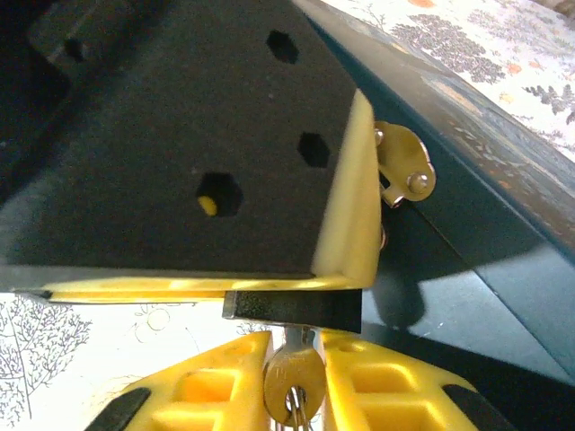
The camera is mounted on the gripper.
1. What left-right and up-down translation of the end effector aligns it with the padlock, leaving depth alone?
Left 0.1 centimeters, up 2.5 centimeters.
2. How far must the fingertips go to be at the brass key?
2.3 centimeters.
